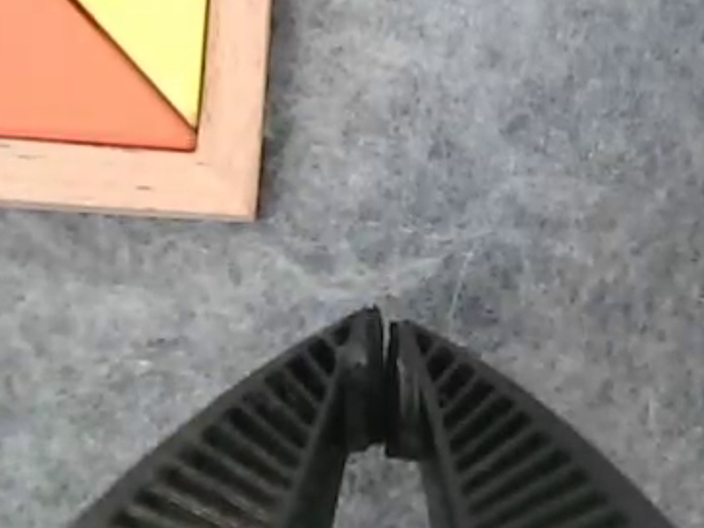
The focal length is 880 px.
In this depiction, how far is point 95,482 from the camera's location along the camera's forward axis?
0.137 m

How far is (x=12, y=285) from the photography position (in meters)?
0.138

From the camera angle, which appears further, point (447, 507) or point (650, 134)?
point (650, 134)

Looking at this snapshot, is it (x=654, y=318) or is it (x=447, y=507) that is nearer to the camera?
(x=447, y=507)

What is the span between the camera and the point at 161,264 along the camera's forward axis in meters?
0.140

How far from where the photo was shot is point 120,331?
139mm

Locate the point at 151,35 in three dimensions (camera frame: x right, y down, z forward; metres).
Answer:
(-0.031, -0.035, 0.137)

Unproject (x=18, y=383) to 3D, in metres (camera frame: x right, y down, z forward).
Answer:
(-0.049, 0.017, 0.137)

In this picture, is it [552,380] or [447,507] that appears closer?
[447,507]

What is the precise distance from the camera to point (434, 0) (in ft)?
0.478

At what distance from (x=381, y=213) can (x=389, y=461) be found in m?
0.039

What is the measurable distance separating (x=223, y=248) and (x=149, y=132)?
0.069 feet

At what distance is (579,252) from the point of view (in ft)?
0.478

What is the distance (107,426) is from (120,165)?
0.128ft

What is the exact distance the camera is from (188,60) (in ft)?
0.451

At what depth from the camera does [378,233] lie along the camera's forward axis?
14.3cm

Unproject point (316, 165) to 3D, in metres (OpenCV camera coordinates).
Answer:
(-0.006, -0.016, 0.143)

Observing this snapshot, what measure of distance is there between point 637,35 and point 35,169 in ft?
0.332

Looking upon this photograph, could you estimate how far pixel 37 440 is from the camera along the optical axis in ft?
0.448

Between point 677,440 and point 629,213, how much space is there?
0.038 m

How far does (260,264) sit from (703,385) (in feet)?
0.251
